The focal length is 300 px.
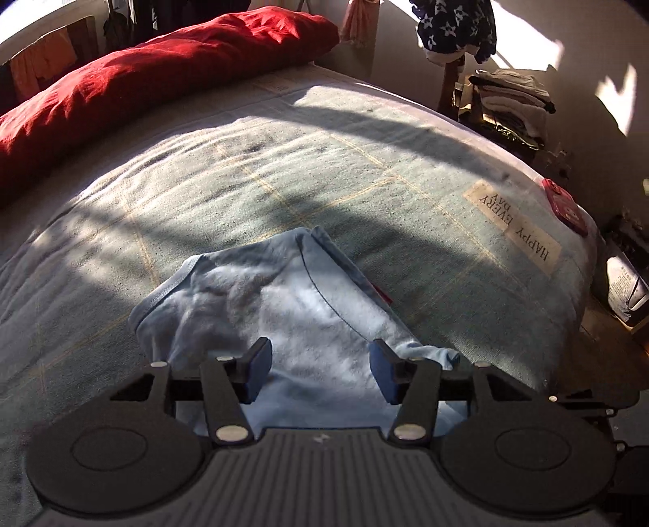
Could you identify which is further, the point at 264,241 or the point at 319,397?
the point at 264,241

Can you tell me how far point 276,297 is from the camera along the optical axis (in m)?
0.241

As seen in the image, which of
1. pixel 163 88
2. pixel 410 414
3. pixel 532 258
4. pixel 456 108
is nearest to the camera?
pixel 410 414

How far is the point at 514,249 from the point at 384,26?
172.3 centimetres

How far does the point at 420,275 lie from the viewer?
0.908 feet

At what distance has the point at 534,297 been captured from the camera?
27.1 cm

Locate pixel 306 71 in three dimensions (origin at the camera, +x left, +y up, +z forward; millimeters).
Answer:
(39, 538, 670)

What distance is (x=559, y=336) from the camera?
247 millimetres

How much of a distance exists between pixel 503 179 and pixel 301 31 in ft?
2.130

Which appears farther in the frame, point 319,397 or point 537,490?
point 319,397

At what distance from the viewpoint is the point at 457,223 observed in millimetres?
326

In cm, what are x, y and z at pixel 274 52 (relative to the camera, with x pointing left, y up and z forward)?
(11.7, 56.5, 61.1)

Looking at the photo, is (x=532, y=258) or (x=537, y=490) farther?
(x=532, y=258)

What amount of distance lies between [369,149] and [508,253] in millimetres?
241

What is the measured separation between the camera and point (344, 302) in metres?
0.231

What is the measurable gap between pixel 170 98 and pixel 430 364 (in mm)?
699

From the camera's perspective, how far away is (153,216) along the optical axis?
12.25 inches

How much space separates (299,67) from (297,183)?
0.578 m

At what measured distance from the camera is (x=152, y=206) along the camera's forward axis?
322mm

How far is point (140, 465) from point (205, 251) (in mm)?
252

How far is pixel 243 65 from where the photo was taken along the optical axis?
57.8 centimetres

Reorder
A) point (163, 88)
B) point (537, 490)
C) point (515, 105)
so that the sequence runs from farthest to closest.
point (515, 105), point (163, 88), point (537, 490)

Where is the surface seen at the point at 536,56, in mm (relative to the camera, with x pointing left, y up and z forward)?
(-942, 956, 804)
